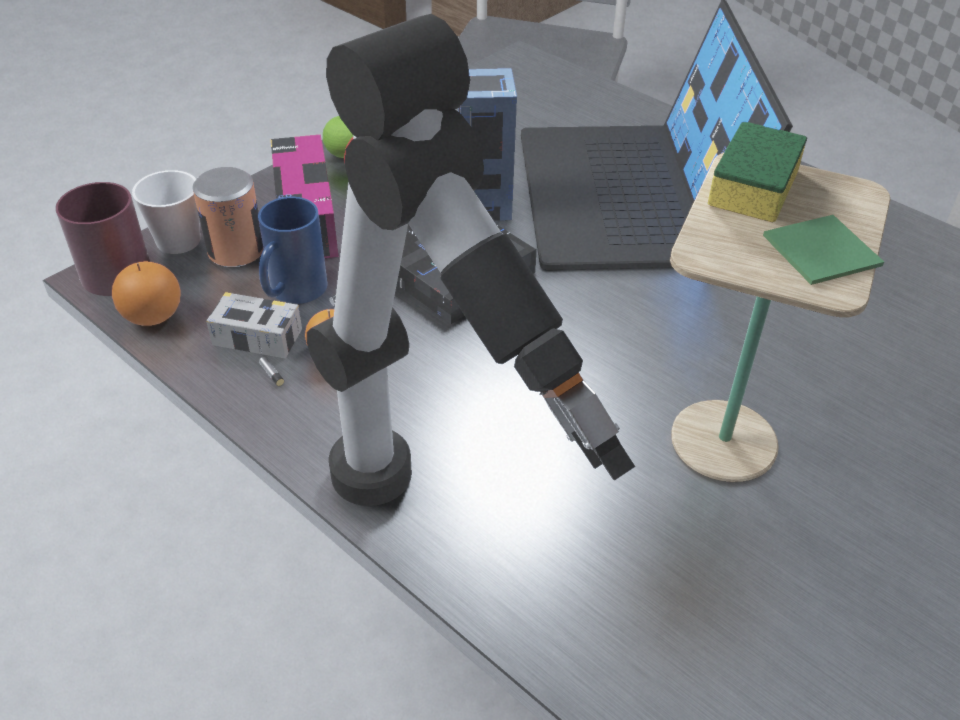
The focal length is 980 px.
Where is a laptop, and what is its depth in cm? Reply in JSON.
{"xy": [644, 169], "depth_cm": 141.7}
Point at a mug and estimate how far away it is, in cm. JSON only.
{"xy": [103, 238], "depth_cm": 116.4}
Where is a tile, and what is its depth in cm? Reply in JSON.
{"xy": [823, 249], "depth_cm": 82.1}
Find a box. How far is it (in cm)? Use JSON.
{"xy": [494, 135], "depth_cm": 125.1}
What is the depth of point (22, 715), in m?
1.720
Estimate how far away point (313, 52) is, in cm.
351.0
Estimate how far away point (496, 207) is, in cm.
132.9
